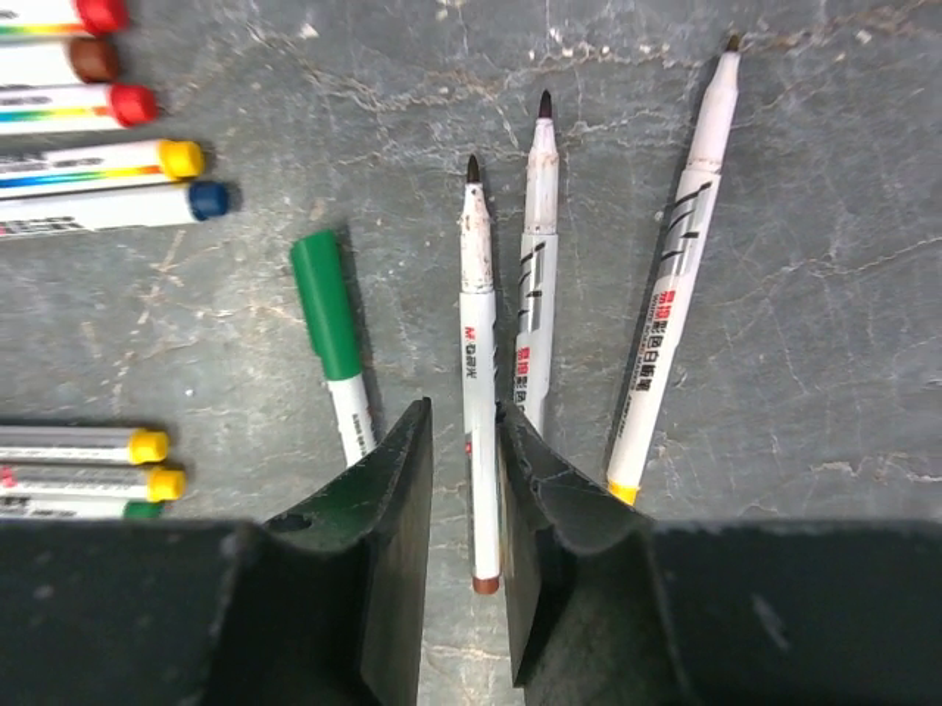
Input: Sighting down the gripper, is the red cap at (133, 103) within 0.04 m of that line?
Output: nope
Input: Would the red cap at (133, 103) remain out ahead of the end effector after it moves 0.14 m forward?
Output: nope
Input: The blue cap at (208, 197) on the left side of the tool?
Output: yep
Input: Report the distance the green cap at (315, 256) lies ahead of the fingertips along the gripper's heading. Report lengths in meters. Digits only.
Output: 0.037
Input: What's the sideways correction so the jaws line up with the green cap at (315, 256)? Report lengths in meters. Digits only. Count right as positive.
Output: -0.040
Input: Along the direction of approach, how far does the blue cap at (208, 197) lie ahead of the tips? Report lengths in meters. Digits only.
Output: 0.047
